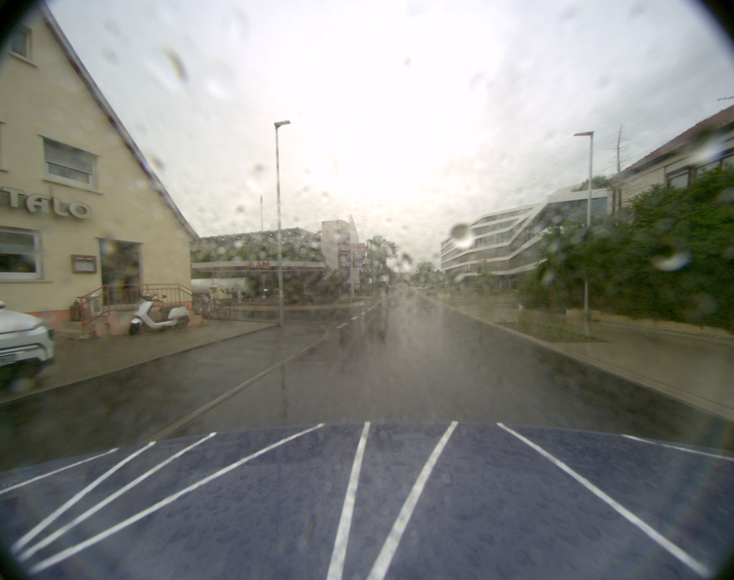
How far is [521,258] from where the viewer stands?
57.5 metres

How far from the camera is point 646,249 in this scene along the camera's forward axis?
754cm

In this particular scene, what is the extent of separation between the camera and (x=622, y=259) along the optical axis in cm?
848

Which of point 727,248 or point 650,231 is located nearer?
point 727,248

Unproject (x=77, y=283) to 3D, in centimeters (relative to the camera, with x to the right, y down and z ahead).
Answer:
(-846, -28, 749)

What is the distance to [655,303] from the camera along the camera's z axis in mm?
8149

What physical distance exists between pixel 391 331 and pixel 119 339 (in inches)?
337

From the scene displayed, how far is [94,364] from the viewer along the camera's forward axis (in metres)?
5.17

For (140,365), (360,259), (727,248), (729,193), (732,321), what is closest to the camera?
(140,365)

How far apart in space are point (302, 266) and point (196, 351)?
102 feet

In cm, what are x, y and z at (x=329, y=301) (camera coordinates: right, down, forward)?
(-423, 95, 2792)

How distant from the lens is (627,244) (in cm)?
866

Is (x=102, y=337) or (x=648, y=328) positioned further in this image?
(x=648, y=328)

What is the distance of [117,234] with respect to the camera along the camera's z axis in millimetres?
8327

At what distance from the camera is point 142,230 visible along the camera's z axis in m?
9.00

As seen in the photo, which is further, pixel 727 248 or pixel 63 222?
pixel 63 222

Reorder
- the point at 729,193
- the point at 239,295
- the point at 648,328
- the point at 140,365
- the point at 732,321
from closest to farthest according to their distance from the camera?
the point at 140,365
the point at 732,321
the point at 729,193
the point at 648,328
the point at 239,295

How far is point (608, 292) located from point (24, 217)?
1809 centimetres

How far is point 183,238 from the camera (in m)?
10.3

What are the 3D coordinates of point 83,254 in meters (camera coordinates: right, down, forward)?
(-8.40, -1.13, 7.61)

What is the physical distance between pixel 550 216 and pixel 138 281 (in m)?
42.4

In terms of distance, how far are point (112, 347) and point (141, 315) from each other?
3.64ft

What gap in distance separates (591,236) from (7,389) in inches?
643
